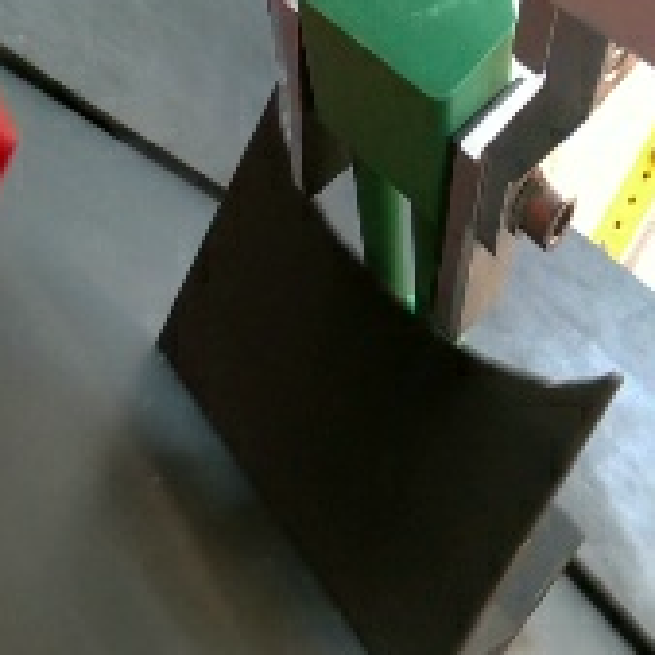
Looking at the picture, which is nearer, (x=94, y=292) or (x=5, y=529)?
(x=5, y=529)

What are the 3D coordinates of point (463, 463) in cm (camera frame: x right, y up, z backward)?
(3.2, -2.4, -14.1)

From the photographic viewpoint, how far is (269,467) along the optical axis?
6.72 inches

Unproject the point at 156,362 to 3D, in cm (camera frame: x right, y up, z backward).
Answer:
(-5.3, -0.8, -19.1)

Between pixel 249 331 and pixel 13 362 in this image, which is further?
pixel 249 331

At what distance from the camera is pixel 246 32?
20.02 inches

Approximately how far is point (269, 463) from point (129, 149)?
0.909ft

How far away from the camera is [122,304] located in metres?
0.21

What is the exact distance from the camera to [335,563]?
0.510ft

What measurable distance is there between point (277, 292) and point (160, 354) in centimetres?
4.5

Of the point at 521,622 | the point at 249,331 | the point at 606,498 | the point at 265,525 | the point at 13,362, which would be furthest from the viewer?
the point at 606,498

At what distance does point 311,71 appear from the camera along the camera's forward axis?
5.31 inches

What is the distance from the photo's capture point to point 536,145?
10.5 centimetres

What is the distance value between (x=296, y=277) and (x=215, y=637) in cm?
8.2

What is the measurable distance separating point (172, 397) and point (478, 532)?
0.307ft

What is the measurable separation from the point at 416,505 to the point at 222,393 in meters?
0.07

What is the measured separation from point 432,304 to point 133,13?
33.7 centimetres

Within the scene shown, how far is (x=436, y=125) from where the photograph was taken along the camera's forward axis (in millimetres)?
114

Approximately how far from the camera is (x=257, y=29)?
0.52m

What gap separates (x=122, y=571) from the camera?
11.4 cm

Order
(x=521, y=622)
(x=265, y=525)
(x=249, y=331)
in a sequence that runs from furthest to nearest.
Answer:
(x=521, y=622)
(x=249, y=331)
(x=265, y=525)

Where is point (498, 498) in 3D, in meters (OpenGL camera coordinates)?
(0.039, -0.029, -0.136)

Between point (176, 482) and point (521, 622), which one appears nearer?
point (176, 482)
